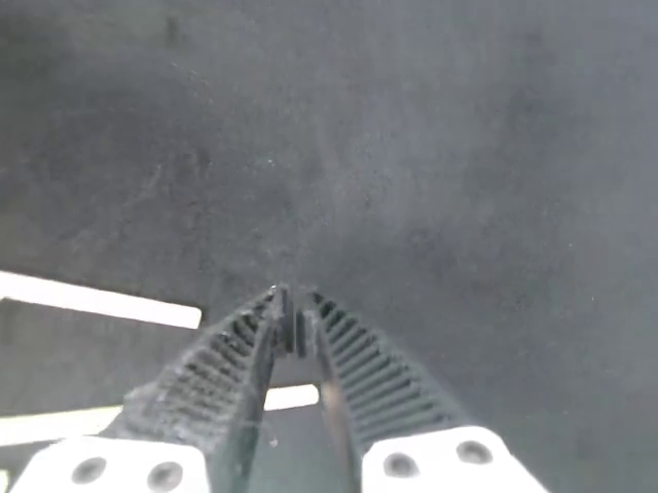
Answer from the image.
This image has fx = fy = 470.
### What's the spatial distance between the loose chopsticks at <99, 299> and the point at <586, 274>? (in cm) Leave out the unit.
17.5

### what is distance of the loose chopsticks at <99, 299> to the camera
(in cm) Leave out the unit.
15.7

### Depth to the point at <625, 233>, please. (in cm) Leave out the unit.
18.0

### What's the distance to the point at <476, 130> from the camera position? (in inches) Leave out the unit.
6.9

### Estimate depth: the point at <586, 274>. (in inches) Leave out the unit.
6.9

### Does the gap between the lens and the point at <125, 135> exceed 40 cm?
No

